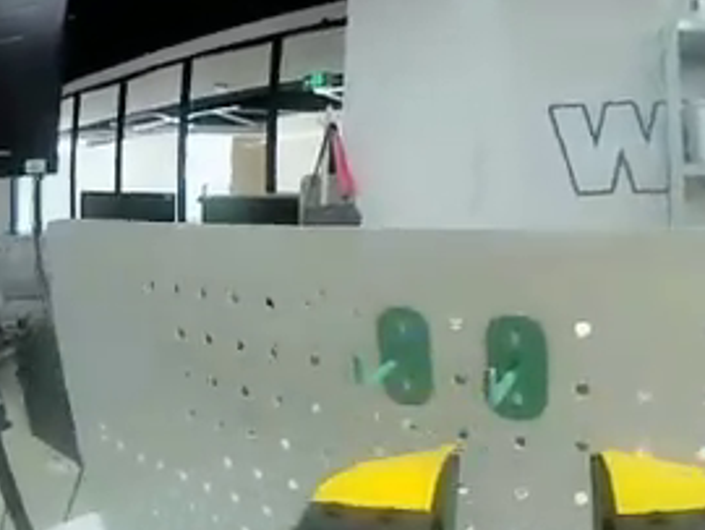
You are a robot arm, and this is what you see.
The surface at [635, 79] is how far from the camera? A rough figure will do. In this image, the depth of the surface at [635, 79] is roughly 91 inches.
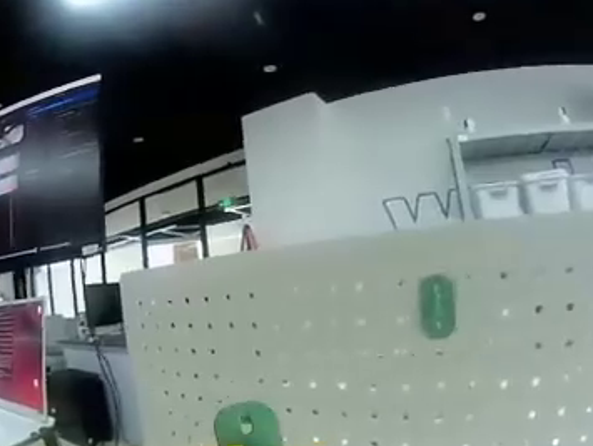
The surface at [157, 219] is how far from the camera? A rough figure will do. In this image, the depth of the surface at [157, 219] is roughly 184 inches.
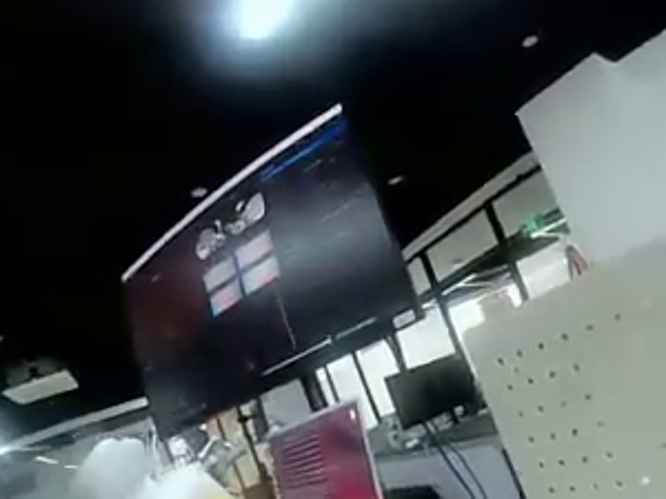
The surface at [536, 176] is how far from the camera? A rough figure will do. In this image, the depth of the surface at [536, 176] is roughly 152 inches.
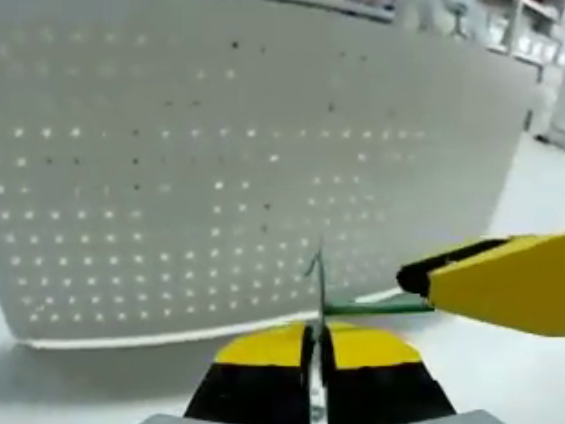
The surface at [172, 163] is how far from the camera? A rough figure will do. In this image, the depth of the surface at [172, 163] is roughly 13 inches.
